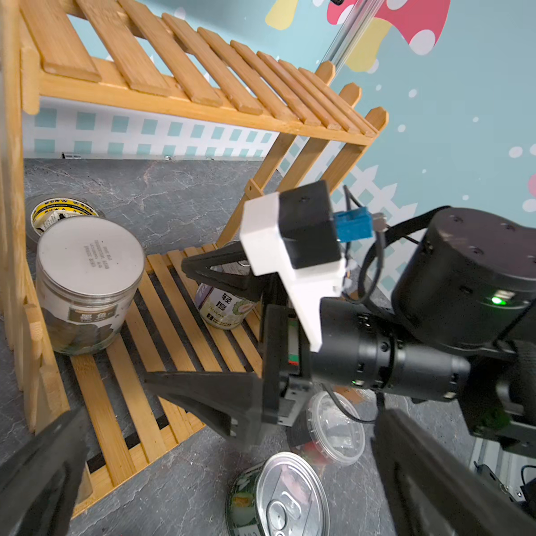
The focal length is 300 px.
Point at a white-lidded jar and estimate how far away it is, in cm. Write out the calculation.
Location: (90, 263)
Edges: (86, 352), (92, 216)
Apparent span = sqrt((92 - 86)^2 + (352 - 216)^2) = 136 px
Physical span ≈ 12.2 cm
Depth = focal length * physical span / apparent span = 300 * 12.2 / 136 = 26.9 cm
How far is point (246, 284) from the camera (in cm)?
27.0
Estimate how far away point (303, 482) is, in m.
0.28
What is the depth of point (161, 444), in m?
0.28
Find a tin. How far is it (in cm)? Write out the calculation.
Location: (277, 497)
Edges: (228, 494), (324, 494)
Apparent span = 324 - 228 = 96 px
Physical span ≈ 9.1 cm
Depth = focal length * physical span / apparent span = 300 * 9.1 / 96 = 28.4 cm
